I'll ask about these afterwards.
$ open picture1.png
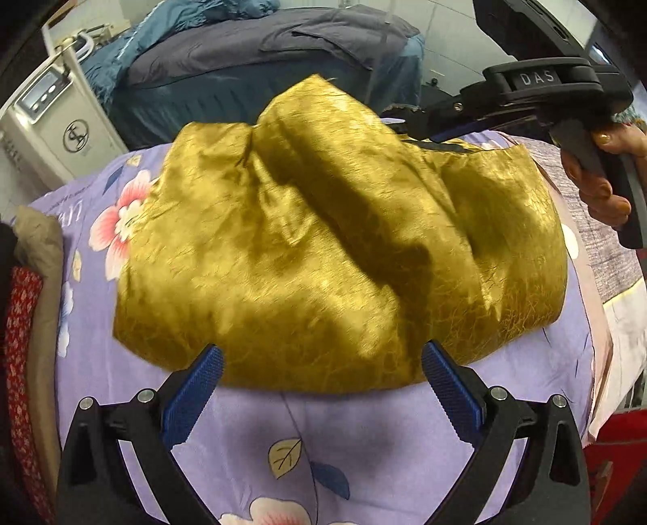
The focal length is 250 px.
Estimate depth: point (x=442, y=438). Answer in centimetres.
18.4 cm
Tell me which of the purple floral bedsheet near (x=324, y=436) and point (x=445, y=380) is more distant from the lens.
the purple floral bedsheet near (x=324, y=436)
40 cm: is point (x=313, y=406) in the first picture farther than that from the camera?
no
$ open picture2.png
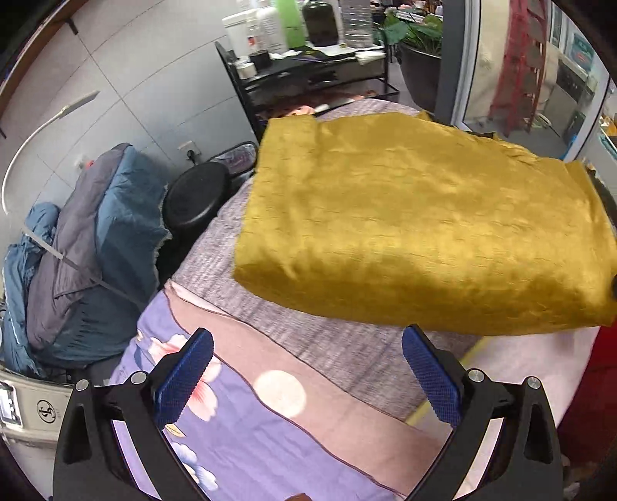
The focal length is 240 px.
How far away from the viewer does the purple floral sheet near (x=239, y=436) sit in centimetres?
25.0 cm
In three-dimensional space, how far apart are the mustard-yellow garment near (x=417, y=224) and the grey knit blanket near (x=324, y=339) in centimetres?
17.5 cm
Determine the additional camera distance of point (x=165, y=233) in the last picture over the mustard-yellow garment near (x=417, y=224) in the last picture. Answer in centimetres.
54.9 cm
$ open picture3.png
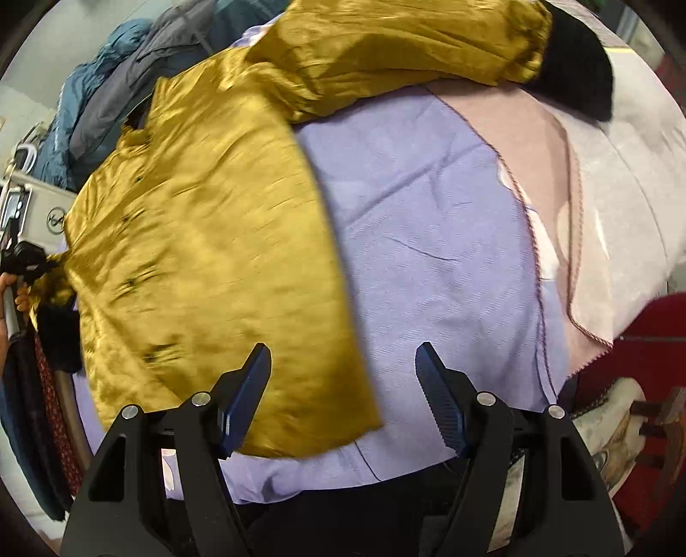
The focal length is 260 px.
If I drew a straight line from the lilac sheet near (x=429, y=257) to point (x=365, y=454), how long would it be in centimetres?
17.3 cm
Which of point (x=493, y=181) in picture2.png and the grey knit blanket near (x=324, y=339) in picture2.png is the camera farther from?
the grey knit blanket near (x=324, y=339) in picture2.png
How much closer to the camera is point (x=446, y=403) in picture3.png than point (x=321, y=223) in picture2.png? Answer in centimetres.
13.0 cm
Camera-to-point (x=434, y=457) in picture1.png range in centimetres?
17.7 cm
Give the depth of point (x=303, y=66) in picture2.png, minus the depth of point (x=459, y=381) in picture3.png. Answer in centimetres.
26.8 cm
